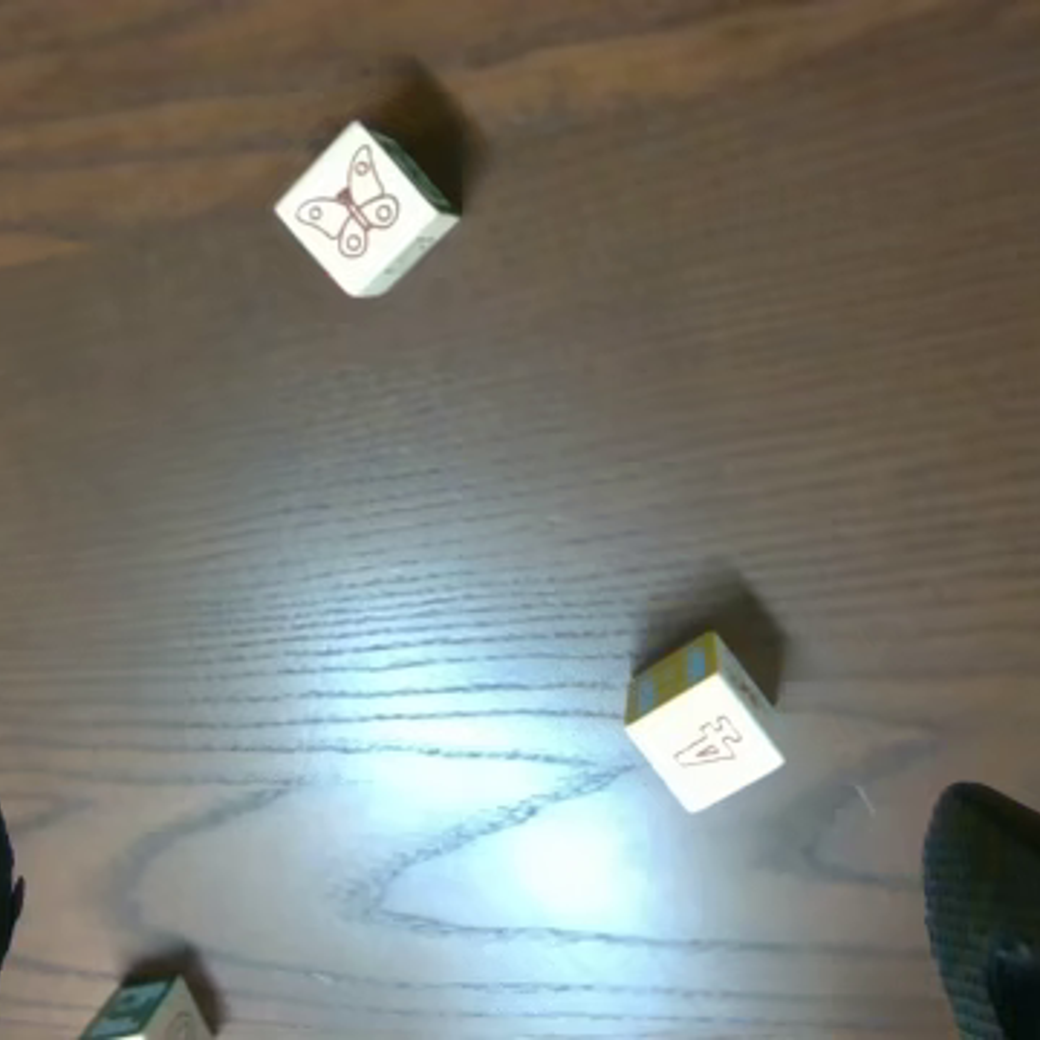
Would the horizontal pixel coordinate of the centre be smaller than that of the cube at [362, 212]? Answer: no
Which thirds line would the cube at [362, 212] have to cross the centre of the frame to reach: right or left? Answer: right
